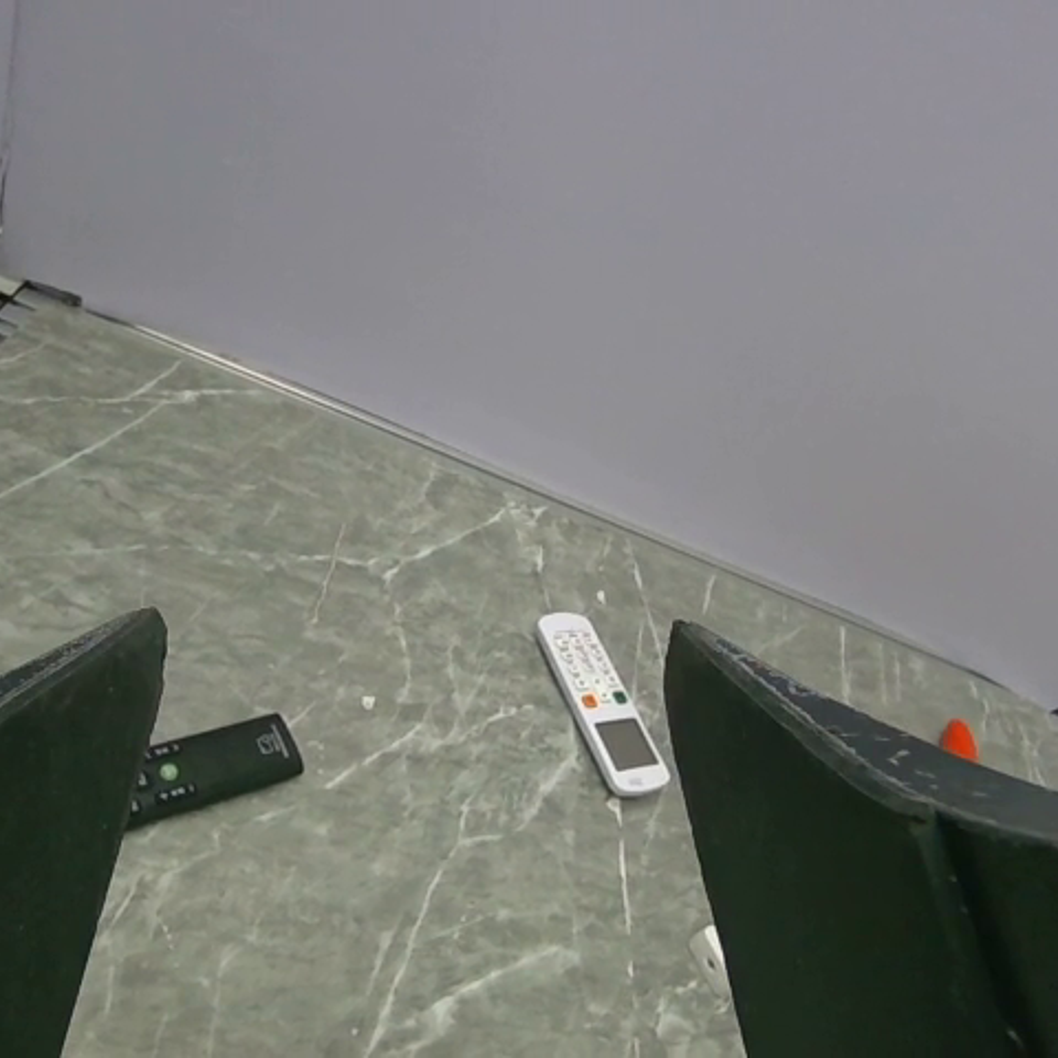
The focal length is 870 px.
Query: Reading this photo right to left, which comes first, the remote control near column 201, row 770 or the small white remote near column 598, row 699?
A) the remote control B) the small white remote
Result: B) the small white remote
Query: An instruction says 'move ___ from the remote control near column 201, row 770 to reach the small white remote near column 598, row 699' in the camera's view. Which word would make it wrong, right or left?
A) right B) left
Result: B) left
